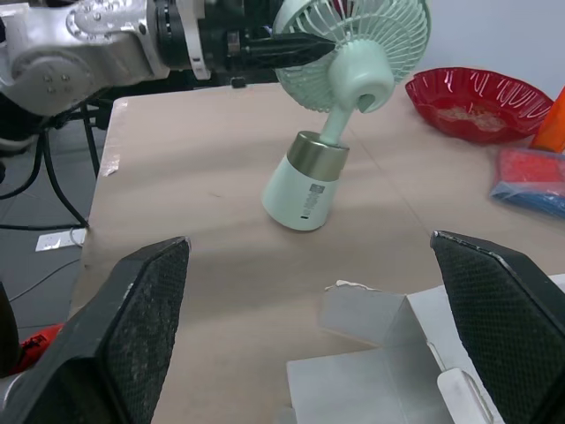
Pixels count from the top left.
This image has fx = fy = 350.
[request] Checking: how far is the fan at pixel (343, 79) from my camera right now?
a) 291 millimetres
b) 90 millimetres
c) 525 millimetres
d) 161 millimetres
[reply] a
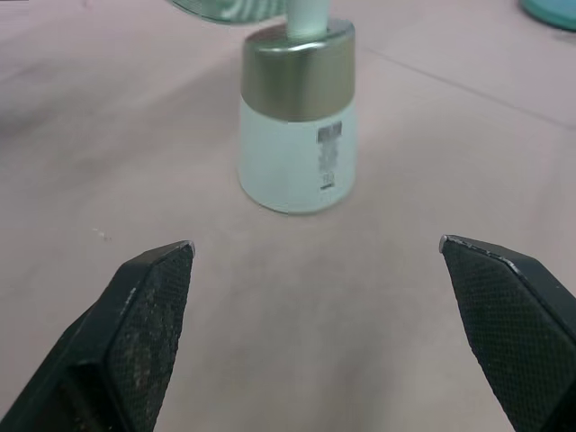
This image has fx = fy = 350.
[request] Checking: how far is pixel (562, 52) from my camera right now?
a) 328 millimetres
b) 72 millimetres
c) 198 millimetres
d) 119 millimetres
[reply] a
